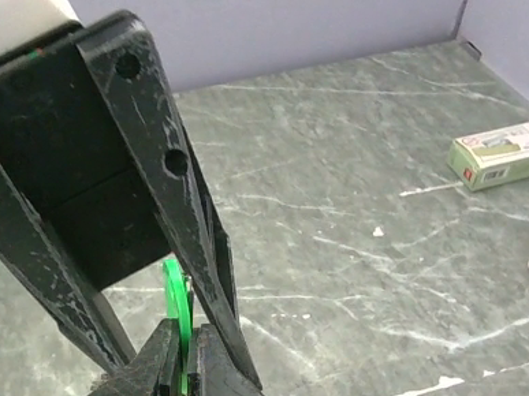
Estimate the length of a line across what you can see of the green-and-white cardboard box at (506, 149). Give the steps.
Actual size ≈ 6.4 cm
Edge pixels: (502, 127), (514, 180)
Apparent size = √((514 − 502)² + (180 − 127)²) = 54 px
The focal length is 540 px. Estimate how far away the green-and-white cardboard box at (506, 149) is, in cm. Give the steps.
Distance from the camera = focal length × actual size ÷ apparent size = 540 × 6.4 ÷ 54 = 64.0 cm
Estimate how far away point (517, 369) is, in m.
0.468
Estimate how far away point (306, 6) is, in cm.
73.6
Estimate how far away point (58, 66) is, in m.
0.165
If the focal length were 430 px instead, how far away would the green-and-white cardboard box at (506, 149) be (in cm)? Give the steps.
Distance from the camera = focal length × actual size ÷ apparent size = 430 × 6.4 ÷ 54 = 51.0 cm
